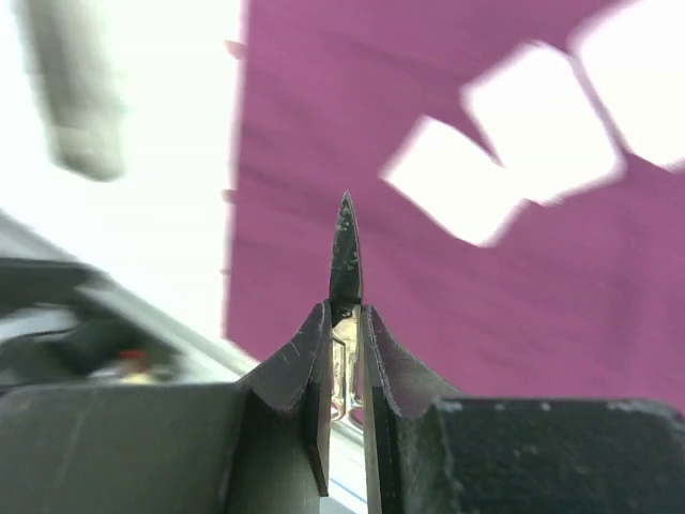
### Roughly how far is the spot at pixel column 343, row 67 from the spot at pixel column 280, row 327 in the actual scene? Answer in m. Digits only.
0.228

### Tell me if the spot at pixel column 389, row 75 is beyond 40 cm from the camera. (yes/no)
No.

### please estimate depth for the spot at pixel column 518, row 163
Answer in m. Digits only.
0.234

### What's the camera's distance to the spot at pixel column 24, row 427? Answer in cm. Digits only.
3.2

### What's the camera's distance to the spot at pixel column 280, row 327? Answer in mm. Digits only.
386

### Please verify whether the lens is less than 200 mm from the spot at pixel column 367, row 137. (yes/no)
No.

